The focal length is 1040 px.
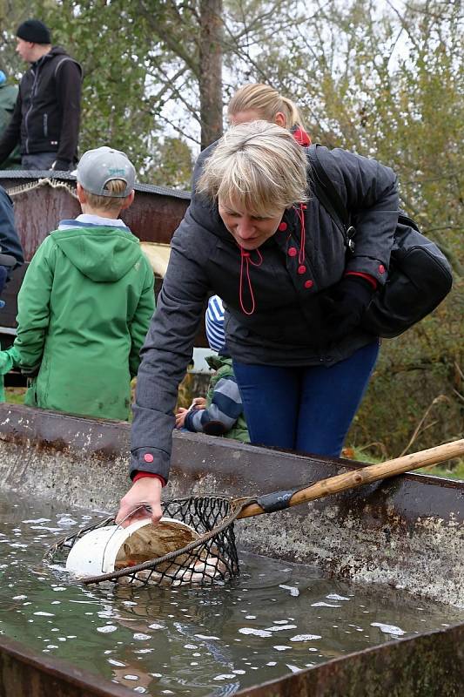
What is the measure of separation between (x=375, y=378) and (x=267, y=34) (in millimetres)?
6044

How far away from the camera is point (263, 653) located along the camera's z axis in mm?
2775

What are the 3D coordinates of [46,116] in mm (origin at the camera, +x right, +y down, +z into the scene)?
(-1471, -1841, 8219)

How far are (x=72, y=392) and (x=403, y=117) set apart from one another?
20.1 ft

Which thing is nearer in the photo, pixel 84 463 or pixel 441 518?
pixel 441 518

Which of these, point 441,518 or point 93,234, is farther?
point 93,234

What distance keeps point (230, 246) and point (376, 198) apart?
0.64 meters

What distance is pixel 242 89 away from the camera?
13.5ft

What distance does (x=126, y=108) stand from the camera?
13773 millimetres

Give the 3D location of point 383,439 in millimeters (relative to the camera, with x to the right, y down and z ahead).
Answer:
(1566, 941, 10711)

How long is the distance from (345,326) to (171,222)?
4589 millimetres

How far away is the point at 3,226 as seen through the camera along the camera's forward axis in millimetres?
5898

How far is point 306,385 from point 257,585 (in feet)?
2.64

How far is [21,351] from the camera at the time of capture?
16.6ft

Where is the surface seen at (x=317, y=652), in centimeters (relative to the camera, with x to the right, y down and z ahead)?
(23, 82, 281)

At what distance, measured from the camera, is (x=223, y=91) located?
12664 millimetres

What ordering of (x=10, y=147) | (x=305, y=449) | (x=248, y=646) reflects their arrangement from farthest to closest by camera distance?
1. (x=10, y=147)
2. (x=305, y=449)
3. (x=248, y=646)

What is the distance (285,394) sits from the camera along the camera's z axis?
12.9 feet

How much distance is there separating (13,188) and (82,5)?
6.03 m

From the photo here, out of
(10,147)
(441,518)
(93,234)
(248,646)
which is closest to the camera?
(248,646)

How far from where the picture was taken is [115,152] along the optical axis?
5086 mm

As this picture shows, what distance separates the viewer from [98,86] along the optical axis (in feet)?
42.9
